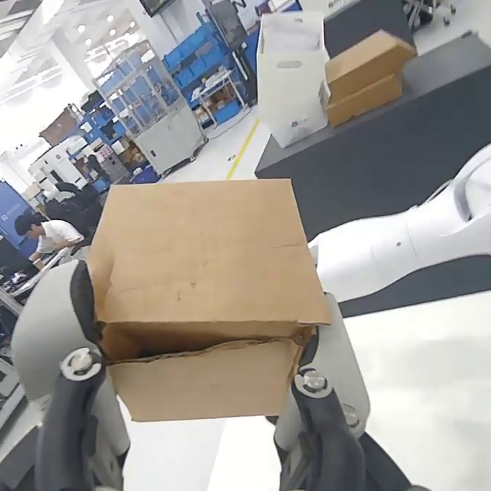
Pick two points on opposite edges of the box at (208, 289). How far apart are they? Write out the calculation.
True span ≈ 9.8 cm
Edges: (202, 182), (216, 417)
Span in the image = √((216 − 202)² + (417 − 182)²) = 235 px
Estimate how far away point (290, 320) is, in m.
0.103
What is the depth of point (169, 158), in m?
6.330
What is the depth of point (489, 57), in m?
0.848
